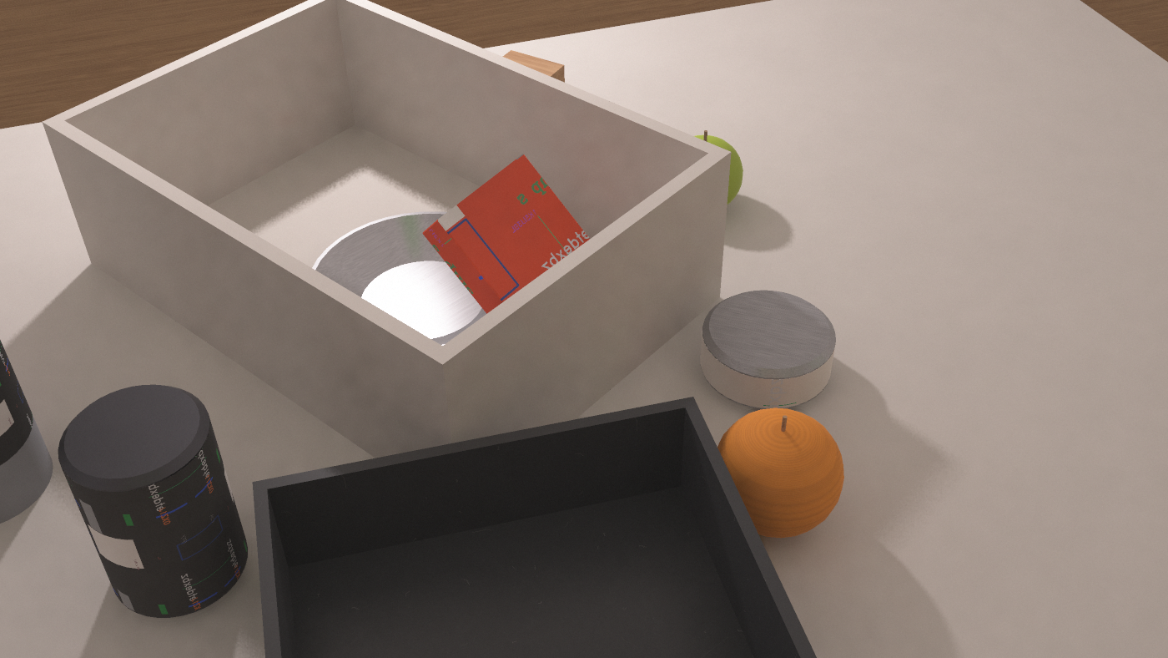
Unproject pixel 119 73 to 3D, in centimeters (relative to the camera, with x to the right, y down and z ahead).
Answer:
(-98.7, -54.3, 260.3)

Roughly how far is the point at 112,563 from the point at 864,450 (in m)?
0.434

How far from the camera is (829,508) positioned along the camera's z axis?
2.203 ft

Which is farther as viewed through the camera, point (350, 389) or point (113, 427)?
point (350, 389)

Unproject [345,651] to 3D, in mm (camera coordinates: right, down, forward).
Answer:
(-125, 169, 641)

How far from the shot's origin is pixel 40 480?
727mm

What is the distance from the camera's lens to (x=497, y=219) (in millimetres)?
797

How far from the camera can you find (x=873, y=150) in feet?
3.288

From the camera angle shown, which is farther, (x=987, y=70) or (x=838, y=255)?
(x=987, y=70)

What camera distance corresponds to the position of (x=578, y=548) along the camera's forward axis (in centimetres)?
69.1

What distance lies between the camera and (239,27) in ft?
9.037

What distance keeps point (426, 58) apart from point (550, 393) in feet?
1.063

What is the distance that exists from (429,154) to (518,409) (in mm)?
344

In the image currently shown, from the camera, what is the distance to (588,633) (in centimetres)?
64.8

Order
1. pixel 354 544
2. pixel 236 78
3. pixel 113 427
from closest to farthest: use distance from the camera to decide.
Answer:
1. pixel 113 427
2. pixel 354 544
3. pixel 236 78

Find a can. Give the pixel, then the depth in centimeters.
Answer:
(155, 498), 60.0 centimeters

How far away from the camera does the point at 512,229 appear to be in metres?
0.801

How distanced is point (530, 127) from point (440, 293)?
13.9 centimetres
